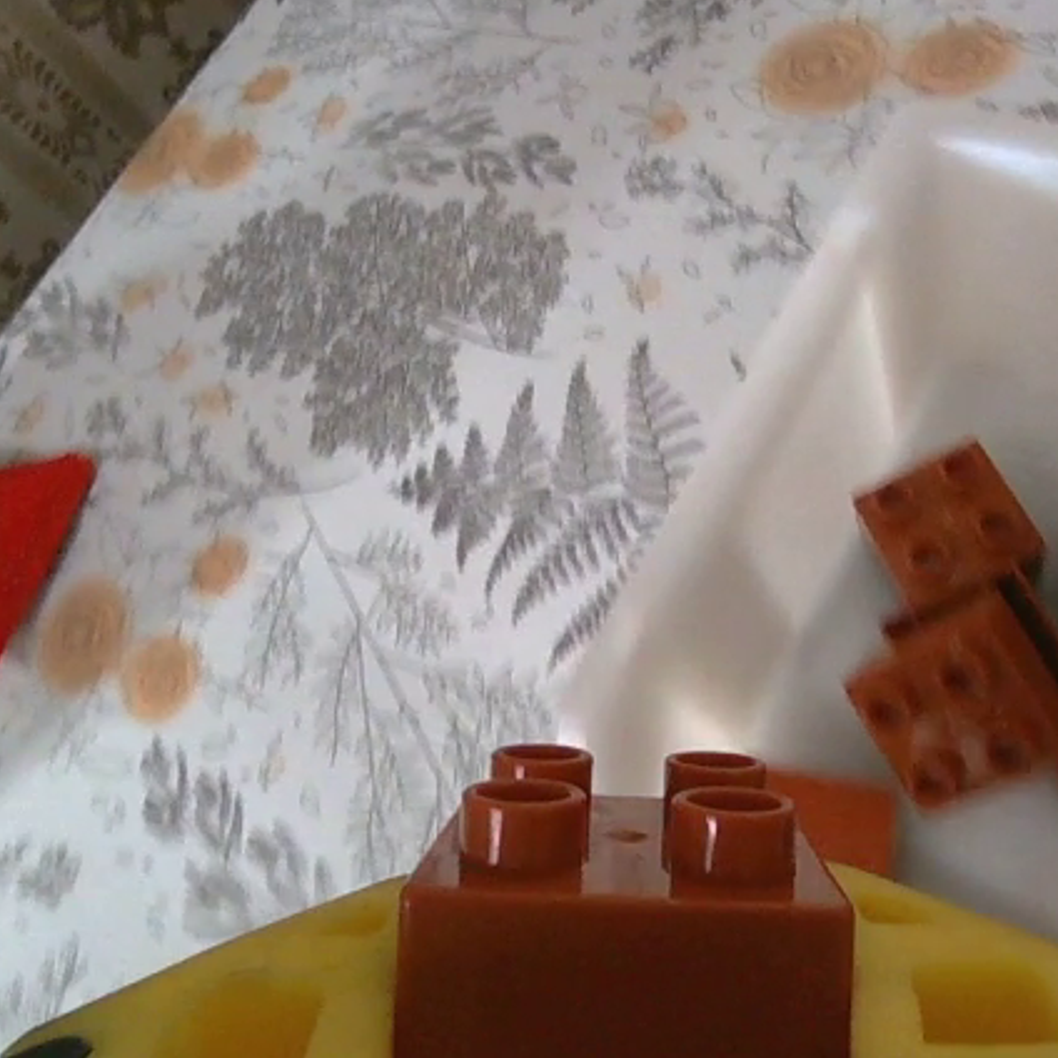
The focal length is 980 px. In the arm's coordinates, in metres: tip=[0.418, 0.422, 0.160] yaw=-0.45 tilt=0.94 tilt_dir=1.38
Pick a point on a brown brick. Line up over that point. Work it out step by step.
Brown brick: at (625, 991)
Going straight down, the gripper lands at: (616, 924)
Gap right in the picture ~ 0.010 m
Gap up in the picture ~ -0.007 m
Picture right, in the arm's axes = (cos(yaw), sin(yaw)) = (cos(-0.45), sin(-0.45)) = (0.900, -0.435)
Picture up, in the arm's axes = (-sin(yaw), cos(yaw)) = (0.435, 0.900)
Move = gap right * picture right + gap up * picture up = 0.010 * (0.900, -0.435) + (-0.007) * (0.435, 0.900) = (0.006, -0.011) m
New position = tip + move = (0.418, 0.422) + (0.006, -0.011) = (0.424, 0.411) m
Length of the move = sqrt(0.006**2 + (-0.011)**2) = 0.013 m
Lined up to begin with (within 0.02 m)? 0.013 < 0.02, so yes
